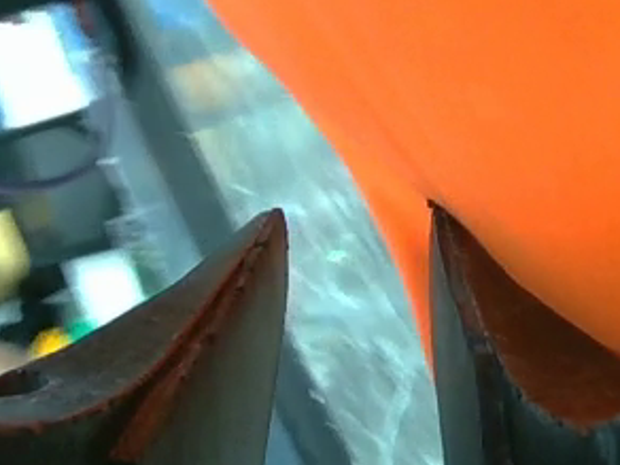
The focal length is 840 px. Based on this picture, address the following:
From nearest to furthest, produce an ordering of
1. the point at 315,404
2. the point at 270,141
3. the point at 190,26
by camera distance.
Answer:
the point at 270,141 → the point at 190,26 → the point at 315,404

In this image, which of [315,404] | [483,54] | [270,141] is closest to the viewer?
[483,54]

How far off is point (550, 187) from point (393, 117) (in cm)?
3.6

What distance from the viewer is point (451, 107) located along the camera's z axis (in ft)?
0.404

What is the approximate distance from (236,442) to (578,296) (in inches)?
1.98

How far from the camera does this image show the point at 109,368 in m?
0.084

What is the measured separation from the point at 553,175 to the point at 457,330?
25 mm

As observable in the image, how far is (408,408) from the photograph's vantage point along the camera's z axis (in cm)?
24.0

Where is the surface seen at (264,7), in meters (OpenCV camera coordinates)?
(-0.009, -0.044, 0.160)

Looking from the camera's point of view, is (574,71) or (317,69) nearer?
(574,71)

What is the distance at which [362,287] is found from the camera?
0.231 m

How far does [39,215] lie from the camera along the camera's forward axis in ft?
8.716

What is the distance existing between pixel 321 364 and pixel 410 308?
0.132 meters

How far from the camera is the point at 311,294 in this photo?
0.293 metres

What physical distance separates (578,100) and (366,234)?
0.363 ft

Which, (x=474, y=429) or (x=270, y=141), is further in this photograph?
(x=270, y=141)

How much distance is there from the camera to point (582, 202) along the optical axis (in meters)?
0.106

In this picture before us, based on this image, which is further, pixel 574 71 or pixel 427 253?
pixel 427 253

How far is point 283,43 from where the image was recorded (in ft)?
0.529

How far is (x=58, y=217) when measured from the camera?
8.627 ft

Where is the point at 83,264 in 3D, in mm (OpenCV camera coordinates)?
(-667, 88, 2579)

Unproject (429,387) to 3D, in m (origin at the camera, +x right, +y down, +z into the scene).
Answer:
(0.030, 0.038, 0.212)
